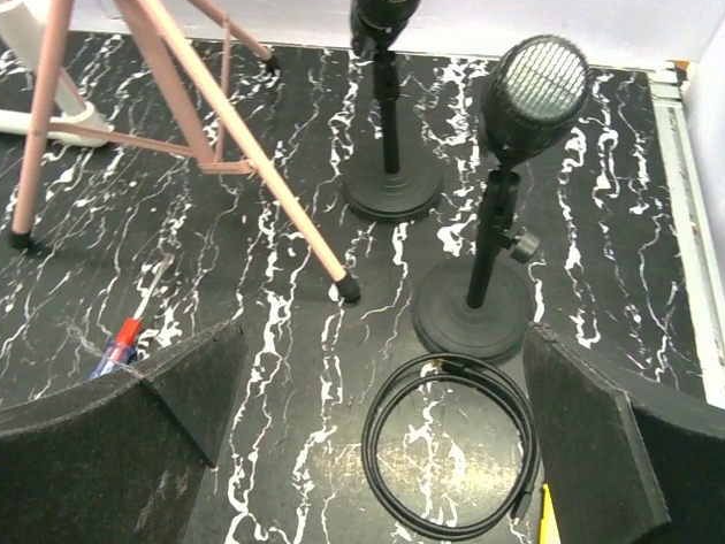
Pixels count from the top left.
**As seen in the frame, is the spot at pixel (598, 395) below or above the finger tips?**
Below.

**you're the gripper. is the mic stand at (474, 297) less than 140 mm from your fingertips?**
No.

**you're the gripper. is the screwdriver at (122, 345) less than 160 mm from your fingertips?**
No.

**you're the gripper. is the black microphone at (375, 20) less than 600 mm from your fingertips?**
Yes.

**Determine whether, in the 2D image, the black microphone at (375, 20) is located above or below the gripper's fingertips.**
Above.

